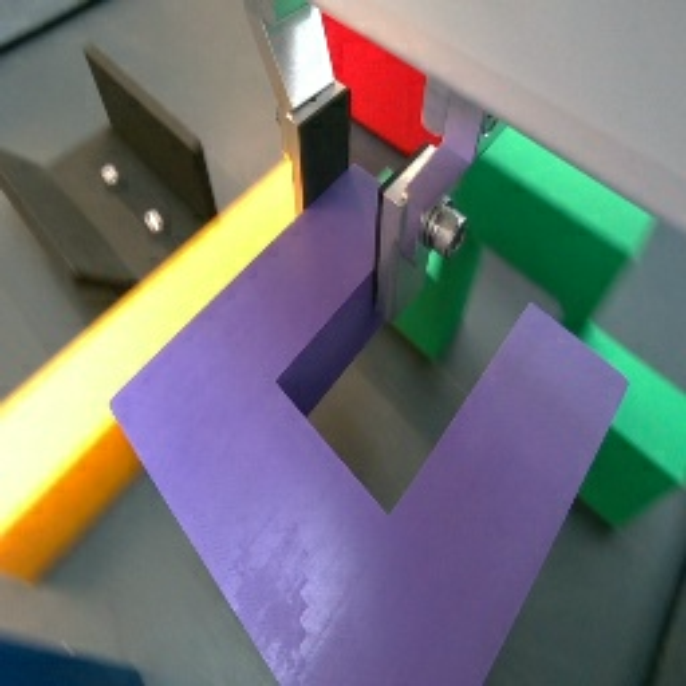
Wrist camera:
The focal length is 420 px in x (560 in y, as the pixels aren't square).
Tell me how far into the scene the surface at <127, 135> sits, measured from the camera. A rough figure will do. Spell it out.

twenty-nine centimetres

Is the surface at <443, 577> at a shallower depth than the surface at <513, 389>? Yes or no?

yes

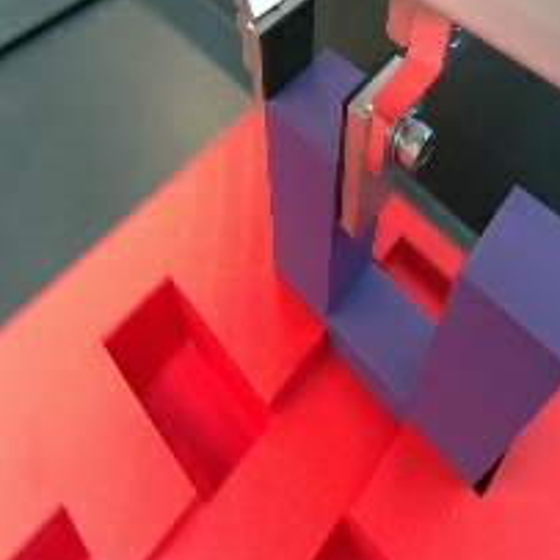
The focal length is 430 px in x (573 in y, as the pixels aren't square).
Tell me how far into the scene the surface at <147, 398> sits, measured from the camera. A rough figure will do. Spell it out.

twenty-one centimetres

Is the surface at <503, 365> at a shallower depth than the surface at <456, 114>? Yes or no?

yes

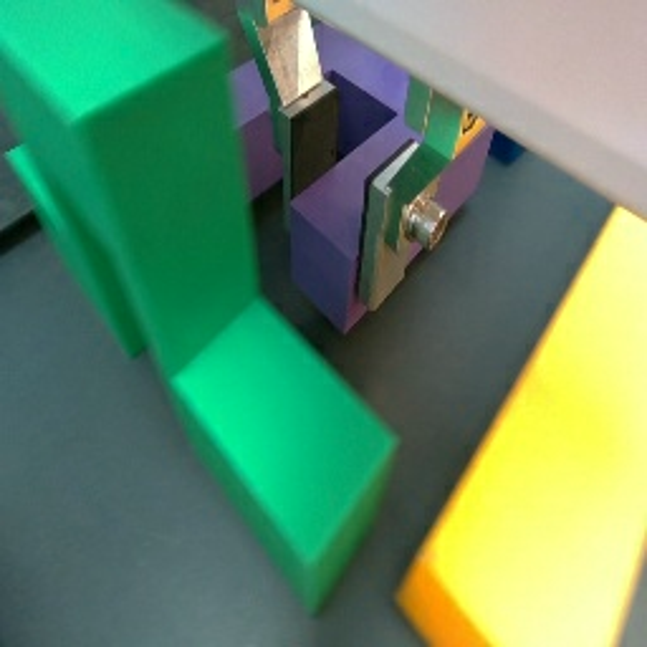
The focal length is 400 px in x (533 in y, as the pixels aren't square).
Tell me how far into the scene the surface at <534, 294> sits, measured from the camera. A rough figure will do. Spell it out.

eighteen centimetres

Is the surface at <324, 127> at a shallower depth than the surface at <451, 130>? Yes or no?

no

